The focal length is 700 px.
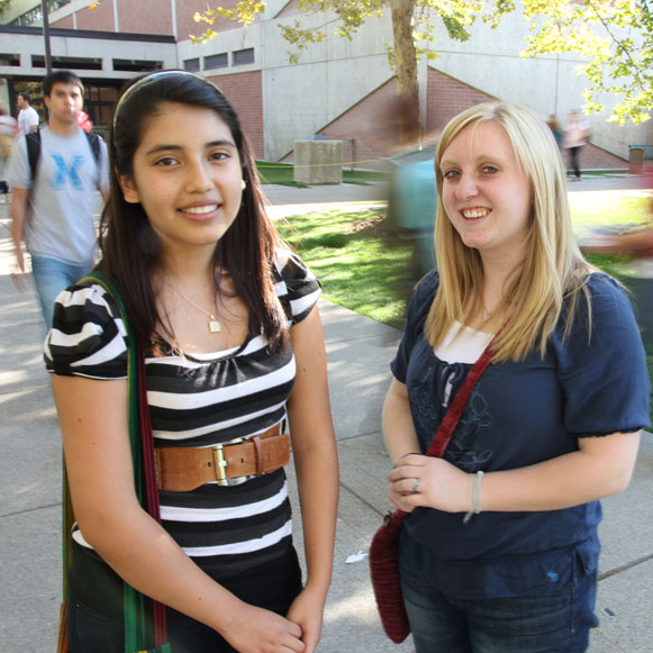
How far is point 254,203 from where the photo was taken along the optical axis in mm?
1697

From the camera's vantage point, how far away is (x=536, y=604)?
152cm

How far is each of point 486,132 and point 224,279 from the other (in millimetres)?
674

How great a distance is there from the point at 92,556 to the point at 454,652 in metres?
0.89

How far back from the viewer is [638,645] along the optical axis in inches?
103

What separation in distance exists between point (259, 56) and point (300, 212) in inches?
630

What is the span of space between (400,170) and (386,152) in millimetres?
1385

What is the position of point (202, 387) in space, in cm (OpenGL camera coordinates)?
(-25, -12, -143)

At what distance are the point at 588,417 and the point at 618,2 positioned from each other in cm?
1170

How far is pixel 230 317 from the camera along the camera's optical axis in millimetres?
1590

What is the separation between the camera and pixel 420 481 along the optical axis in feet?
5.00

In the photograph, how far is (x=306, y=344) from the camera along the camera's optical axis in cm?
167

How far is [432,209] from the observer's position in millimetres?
3745

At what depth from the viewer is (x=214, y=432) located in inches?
57.3

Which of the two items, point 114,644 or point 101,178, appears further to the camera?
point 101,178

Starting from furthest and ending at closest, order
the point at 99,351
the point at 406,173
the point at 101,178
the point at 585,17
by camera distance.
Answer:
the point at 585,17 > the point at 101,178 > the point at 406,173 > the point at 99,351

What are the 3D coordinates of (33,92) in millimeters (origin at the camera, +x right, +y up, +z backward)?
(-14005, 11162, -33596)

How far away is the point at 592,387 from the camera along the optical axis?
139 cm

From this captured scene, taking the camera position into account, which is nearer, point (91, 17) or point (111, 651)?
point (111, 651)

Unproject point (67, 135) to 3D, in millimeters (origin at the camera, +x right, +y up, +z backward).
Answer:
(-1632, 1206, -4442)

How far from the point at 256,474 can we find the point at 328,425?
272 millimetres

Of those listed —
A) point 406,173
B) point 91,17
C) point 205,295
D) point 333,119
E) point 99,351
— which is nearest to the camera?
point 99,351

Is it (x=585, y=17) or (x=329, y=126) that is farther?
(x=329, y=126)
